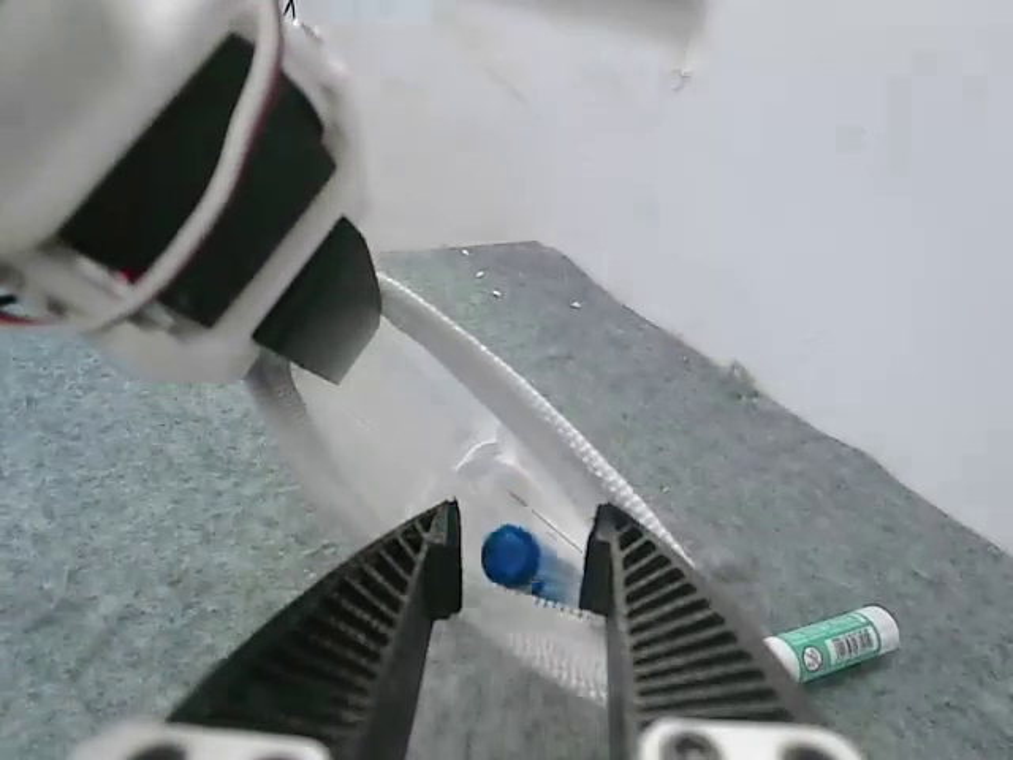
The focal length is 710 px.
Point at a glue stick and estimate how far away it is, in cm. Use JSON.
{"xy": [825, 648], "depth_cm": 28.0}
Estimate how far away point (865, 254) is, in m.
0.44
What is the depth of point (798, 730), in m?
0.07
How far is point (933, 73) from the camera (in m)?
0.39
